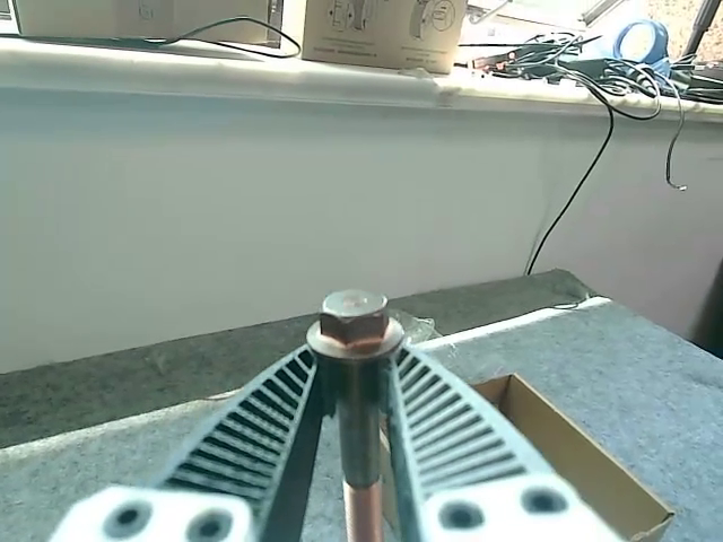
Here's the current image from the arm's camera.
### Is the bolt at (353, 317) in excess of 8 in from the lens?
No.

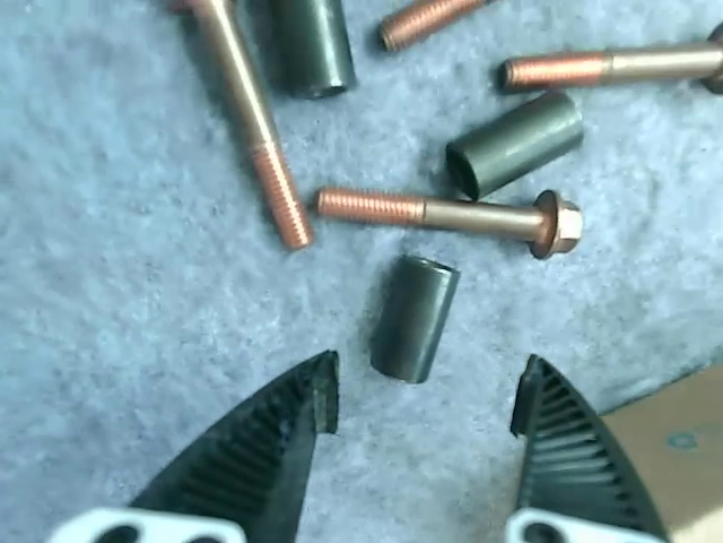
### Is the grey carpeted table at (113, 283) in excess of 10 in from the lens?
No.

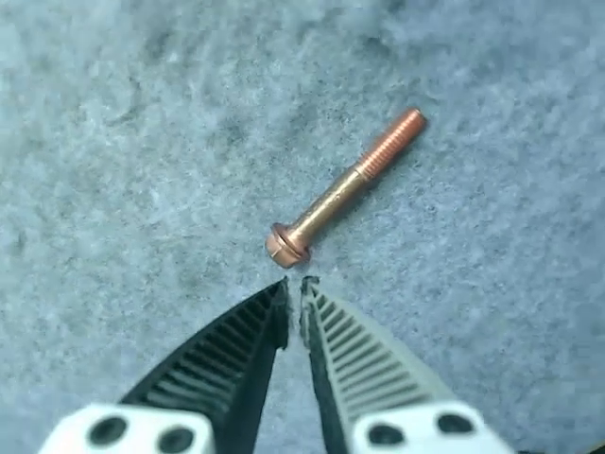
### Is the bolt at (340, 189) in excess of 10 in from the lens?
No.

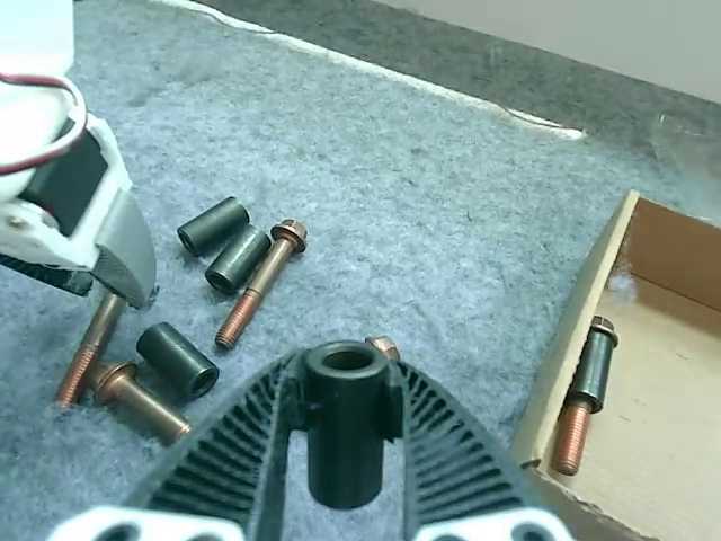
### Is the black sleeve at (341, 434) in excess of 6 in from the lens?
No.

